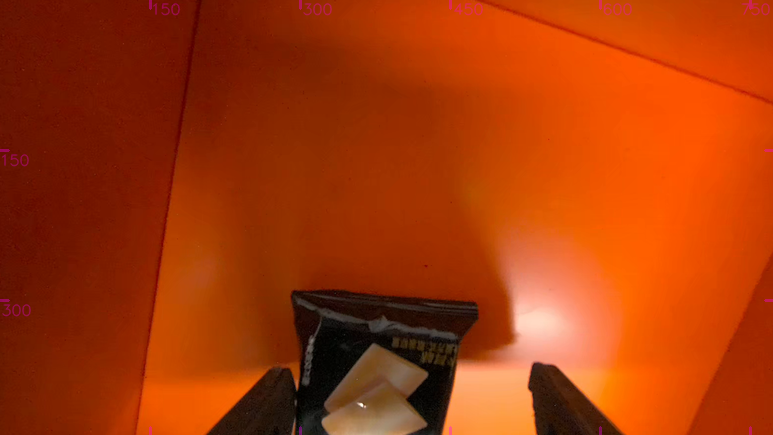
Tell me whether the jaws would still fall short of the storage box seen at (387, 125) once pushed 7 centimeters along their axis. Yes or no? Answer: No
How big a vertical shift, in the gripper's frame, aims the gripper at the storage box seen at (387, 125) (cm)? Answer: In the gripper frame, the vertical correction needed to align with the storage box seen at (387, 125) is 6.1 centimeters up.
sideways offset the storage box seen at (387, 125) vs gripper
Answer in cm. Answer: The side offset from the fingertips to the storage box seen at (387, 125) works out to 0.5 centimeters to the left.
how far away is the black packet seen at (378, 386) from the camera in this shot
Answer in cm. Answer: From where the picture was taken, the black packet seen at (378, 386) is about 9.0 centimeters away.
